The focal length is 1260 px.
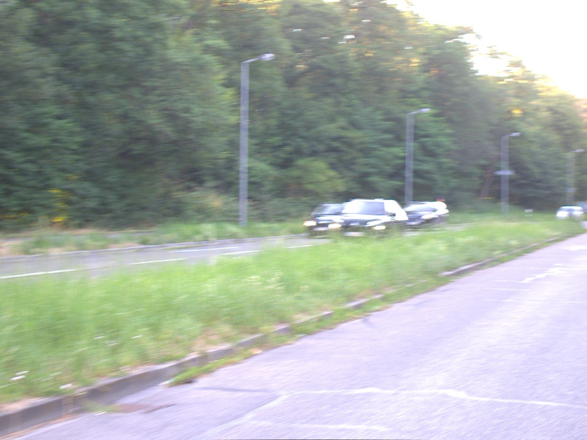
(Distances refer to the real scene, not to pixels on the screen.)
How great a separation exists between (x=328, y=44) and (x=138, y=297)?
6762cm

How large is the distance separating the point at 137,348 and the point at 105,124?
3577 cm

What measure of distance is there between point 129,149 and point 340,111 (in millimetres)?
31557

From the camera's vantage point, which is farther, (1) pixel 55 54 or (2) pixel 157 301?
(1) pixel 55 54

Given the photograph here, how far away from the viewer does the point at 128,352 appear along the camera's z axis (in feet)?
34.9

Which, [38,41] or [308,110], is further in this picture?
[308,110]

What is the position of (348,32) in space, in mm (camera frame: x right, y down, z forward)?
(3483, -11708, 79081)

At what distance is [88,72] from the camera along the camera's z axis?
149 ft

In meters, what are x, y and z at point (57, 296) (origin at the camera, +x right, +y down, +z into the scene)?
(-1.99, 0.64, 10.61)

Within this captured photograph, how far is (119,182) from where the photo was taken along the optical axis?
4780 cm

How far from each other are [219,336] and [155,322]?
1.10 meters

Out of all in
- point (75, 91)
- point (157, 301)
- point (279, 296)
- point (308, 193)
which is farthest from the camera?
point (308, 193)

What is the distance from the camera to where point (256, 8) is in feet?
215

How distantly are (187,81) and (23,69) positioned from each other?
989 cm

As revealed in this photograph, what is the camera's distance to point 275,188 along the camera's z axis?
66.6 metres

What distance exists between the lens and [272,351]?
519 inches

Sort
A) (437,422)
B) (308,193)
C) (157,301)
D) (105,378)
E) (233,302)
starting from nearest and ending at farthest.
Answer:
(437,422) → (105,378) → (157,301) → (233,302) → (308,193)

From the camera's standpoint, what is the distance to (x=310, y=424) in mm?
8942

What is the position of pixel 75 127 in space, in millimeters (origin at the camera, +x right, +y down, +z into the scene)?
(-7072, -2965, 40806)

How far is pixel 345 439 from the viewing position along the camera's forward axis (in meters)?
8.38

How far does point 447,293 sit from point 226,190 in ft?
145

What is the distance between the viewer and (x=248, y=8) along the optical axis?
69324 millimetres

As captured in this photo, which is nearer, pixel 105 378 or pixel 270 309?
pixel 105 378
